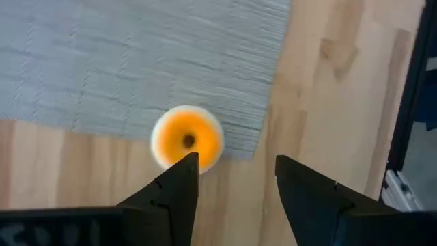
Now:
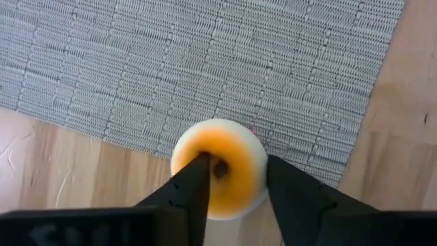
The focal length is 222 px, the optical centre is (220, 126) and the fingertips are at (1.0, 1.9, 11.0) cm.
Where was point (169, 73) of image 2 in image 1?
[129, 72]
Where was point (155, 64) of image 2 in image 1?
[116, 65]
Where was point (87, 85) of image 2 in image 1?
[52, 84]
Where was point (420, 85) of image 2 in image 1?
[297, 75]
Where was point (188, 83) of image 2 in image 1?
[145, 79]
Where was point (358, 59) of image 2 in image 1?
[263, 60]
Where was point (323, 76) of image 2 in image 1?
[242, 71]
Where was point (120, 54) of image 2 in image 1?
[83, 56]
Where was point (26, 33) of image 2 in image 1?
out of view
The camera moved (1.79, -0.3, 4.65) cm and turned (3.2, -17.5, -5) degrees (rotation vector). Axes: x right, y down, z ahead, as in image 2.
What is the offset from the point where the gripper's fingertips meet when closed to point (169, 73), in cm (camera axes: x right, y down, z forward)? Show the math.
Same point in image 1: (129, 72)
Lens distortion: small
Corrected for the turn = (129, 72) rotated by (-3.2, 17.5, 5) degrees = (206, 84)
Parallax in x = 206 - 169 = 37 px
Pixels from centre = 206 - 220 = -14 px
Depth = (focal length * move right - pixels from centre * move ahead) / parallax = (222 * 1.79 - (-14) * 4.65) / 37 = (397.38 - (-65.1)) / 37 = 462.48 / 37 = 12.5 cm
Right of the camera = (x - centre x) * depth / focal length = (169 - 220) * 12.5 / 222 = -2.9 cm
Down from the camera = (y - centre y) * depth / focal length = (73 - 126) * 12.5 / 222 = -3.0 cm
From the fingertips = (right, down, depth) - fingertips = (-2.9, -3.0, 12.5) - (1.0, 1.9, 11.0) = (-3.9, -4.9, 1.5) cm
Is that point where the fingertips would close? no
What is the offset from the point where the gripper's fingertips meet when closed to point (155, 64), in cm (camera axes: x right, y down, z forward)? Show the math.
Same point in image 1: (116, 65)
Lens distortion: small
Corrected for the turn = (116, 65) rotated by (-3.2, 17.5, 5) degrees = (196, 78)
Parallax in x = 196 - 155 = 41 px
Pixels from centre = 196 - 220 = -24 px
Depth = (focal length * move right - pixels from centre * move ahead) / parallax = (222 * 1.79 - (-24) * 4.65) / 41 = (397.38 - (-111.6)) / 41 = 508.98 / 41 = 12.4 cm
Right of the camera = (x - centre x) * depth / focal length = (155 - 220) * 12.4 / 222 = -3.6 cm
Down from the camera = (y - centre y) * depth / focal length = (64 - 126) * 12.4 / 222 = -3.5 cm
From the fingertips = (right, down, depth) - fingertips = (-3.6, -3.5, 12.4) - (1.0, 1.9, 11.0) = (-4.6, -5.4, 1.4) cm
Is that point where the fingertips would close? no
